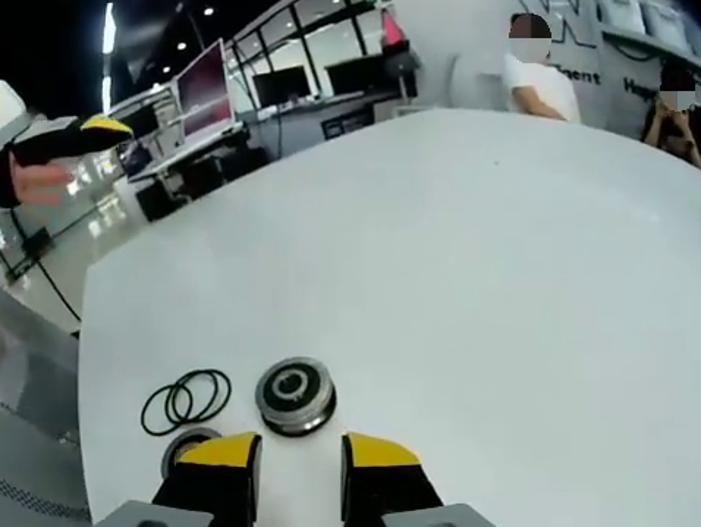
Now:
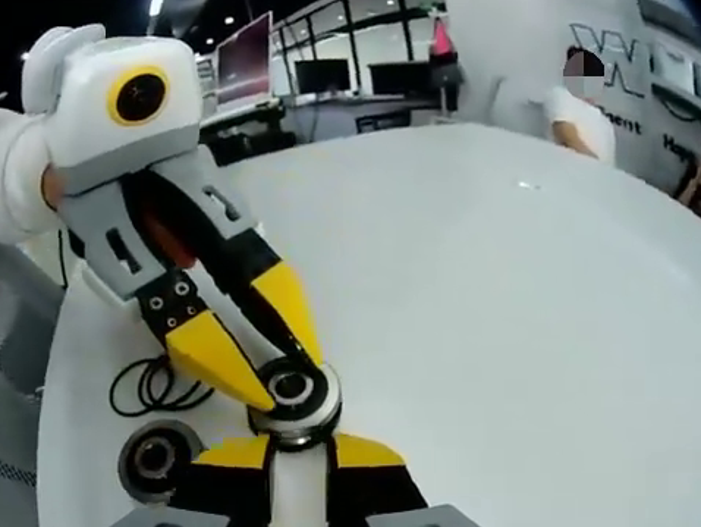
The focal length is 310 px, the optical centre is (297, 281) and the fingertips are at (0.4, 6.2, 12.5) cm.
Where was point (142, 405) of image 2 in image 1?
[171, 423]
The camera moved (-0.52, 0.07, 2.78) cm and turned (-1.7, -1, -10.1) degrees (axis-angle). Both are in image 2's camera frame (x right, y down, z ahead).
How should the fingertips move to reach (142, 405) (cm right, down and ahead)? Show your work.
Same point in image 1: (171, 423)
Lens distortion: too large to triangulate
Estimated depth ~ 14.7 cm
Right of the camera ~ -8.6 cm
Down from the camera ~ 6.9 cm
Offset = (right, down, depth) - fingertips = (-8.6, 6.9, 14.7) - (0.4, 6.2, 12.5) = (-9.0, 0.7, 2.2) cm
Between the fingers? no
